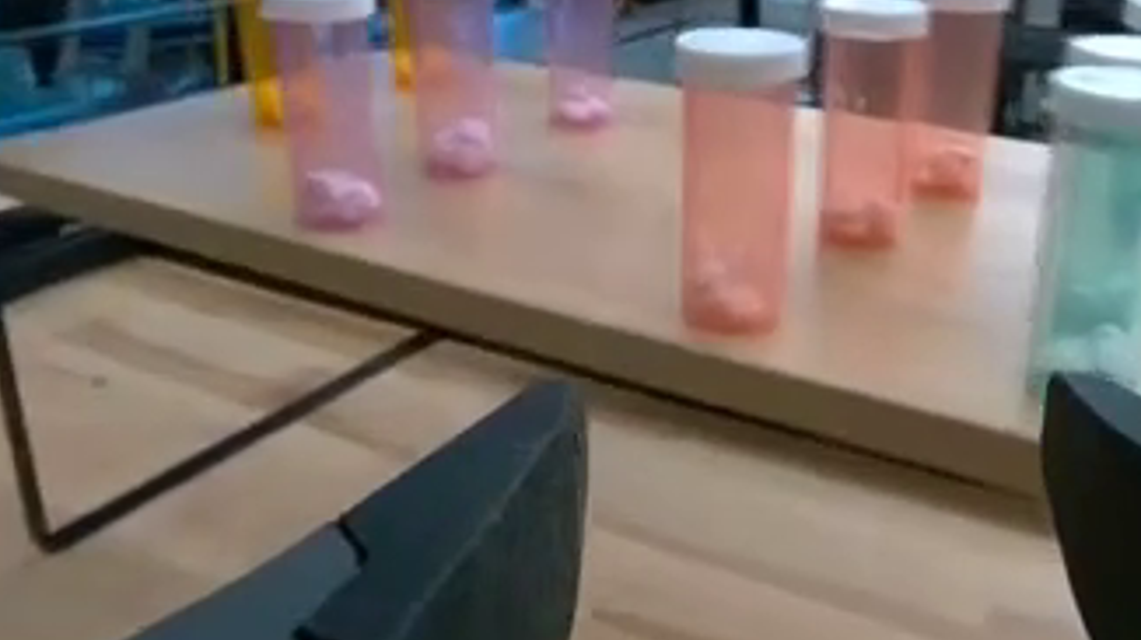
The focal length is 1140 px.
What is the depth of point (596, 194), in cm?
32.9
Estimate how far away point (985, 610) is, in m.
0.388
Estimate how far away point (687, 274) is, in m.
0.248
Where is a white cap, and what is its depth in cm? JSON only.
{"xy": [740, 61], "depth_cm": 22.4}
